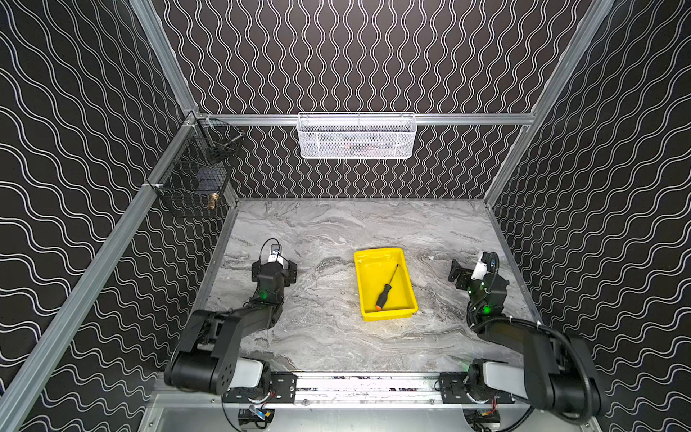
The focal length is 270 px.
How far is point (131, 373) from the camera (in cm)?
68.1
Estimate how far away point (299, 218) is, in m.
1.161
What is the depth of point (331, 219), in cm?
116.0
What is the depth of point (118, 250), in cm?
60.3
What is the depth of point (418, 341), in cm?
84.7
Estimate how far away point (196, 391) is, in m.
0.428
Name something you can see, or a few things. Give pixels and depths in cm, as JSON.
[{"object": "black wire basket", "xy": [194, 181], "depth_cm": 95.8}, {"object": "white wire mesh basket", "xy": [361, 135], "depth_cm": 61.4}]
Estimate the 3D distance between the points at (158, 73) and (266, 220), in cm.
59.6
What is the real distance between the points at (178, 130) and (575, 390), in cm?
117.0
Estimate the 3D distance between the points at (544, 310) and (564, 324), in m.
0.092
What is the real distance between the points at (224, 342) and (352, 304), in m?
0.525
